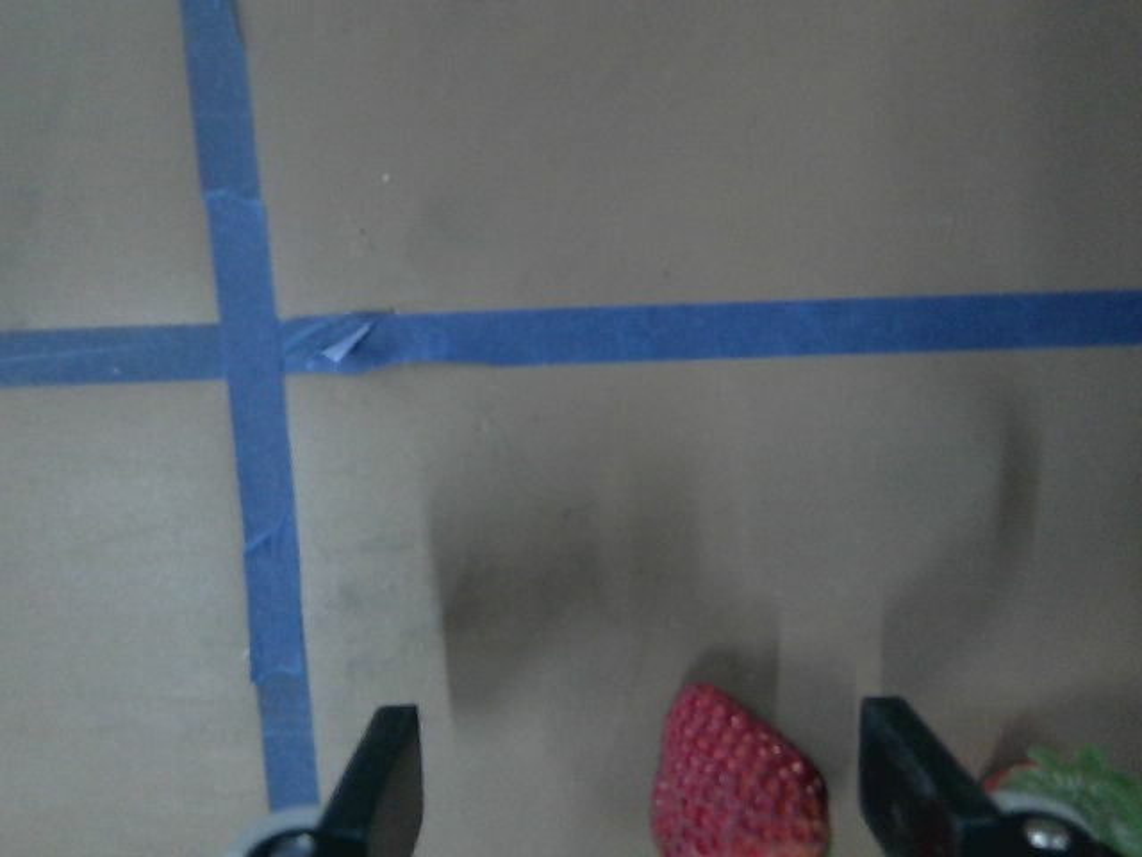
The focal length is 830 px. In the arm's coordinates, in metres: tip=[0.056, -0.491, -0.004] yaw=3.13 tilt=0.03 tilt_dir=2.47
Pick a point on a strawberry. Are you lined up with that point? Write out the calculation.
Strawberry: pixel (739, 793)
Where the gripper would land: (636, 728)
Error right in the picture ~ 0.015 m
Error up in the picture ~ -0.001 m
Picture right, in the arm's axes = (cos(yaw), sin(yaw)) = (cos(3.13), sin(3.13)) = (-1.000, 0.012)
Picture up, in the arm's axes = (-sin(yaw), cos(yaw)) = (-0.012, -1.000)
Move = error right * picture right + error up * picture up = 0.015 * (-1.000, 0.012) + (-0.001) * (-0.012, -1.000) = (-0.015, 0.001) m
Target = tip + move = (0.056, -0.491) + (-0.015, 0.001) = (0.041, -0.490) m
Distance to move = sqrt((-0.015)**2 + 0.001**2) = 0.015 m
Lined up (within 0.02 m)? 0.015 < 0.02, so yes
